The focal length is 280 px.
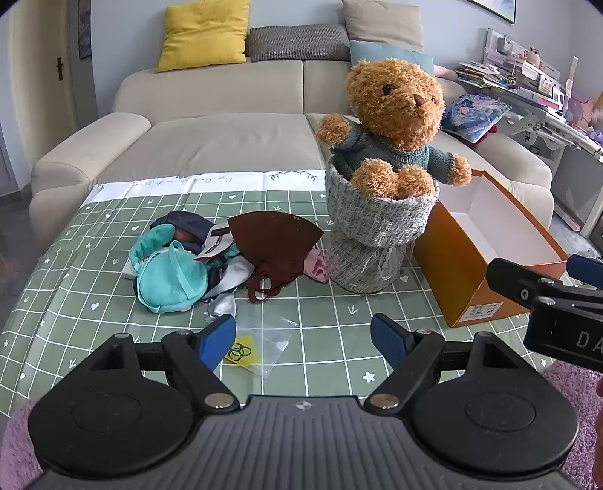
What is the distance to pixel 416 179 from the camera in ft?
0.874

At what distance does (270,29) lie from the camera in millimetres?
1042

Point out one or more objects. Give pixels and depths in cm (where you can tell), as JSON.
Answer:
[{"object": "dark brown face mask", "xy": [275, 238], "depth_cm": 39.1}, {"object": "clear plastic bag", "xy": [264, 341]}, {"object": "tabletop", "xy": [339, 332], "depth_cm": 33.2}]

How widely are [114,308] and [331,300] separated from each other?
1.011ft

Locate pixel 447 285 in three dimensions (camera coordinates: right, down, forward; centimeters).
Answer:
(19.7, 4.6, 34.7)

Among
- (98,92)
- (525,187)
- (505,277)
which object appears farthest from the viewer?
(98,92)

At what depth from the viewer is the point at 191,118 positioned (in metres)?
1.055

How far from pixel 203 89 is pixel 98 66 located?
78.8cm

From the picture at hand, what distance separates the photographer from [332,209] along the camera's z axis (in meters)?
0.327

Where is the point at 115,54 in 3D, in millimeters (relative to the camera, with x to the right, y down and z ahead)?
(-1045, -1095, 992)

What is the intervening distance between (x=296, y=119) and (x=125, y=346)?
1102 mm

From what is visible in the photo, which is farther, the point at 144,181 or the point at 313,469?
the point at 144,181

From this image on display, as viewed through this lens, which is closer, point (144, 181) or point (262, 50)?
point (144, 181)

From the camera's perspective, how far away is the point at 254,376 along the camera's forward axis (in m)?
0.282

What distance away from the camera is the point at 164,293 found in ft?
1.056

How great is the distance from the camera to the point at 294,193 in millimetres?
579

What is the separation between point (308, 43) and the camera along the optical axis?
106.0 cm

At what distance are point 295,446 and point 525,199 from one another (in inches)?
46.38
